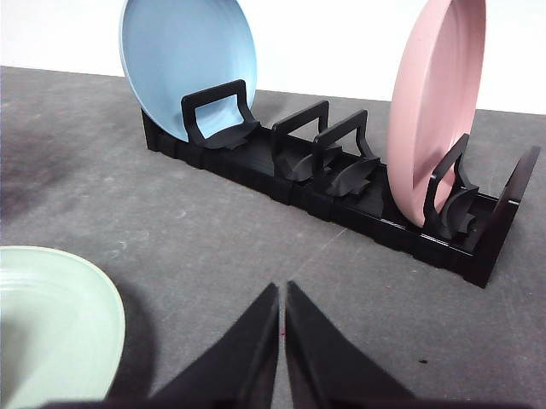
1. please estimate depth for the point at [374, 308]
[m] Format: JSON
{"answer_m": 0.280}
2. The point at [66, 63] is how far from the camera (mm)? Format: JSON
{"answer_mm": 776}
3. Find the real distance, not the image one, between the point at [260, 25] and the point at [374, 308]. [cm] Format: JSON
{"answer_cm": 55.5}
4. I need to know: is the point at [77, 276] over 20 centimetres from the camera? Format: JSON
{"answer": true}
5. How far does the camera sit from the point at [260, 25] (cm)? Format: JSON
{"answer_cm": 66.8}
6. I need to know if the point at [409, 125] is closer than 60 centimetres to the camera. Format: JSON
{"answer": true}
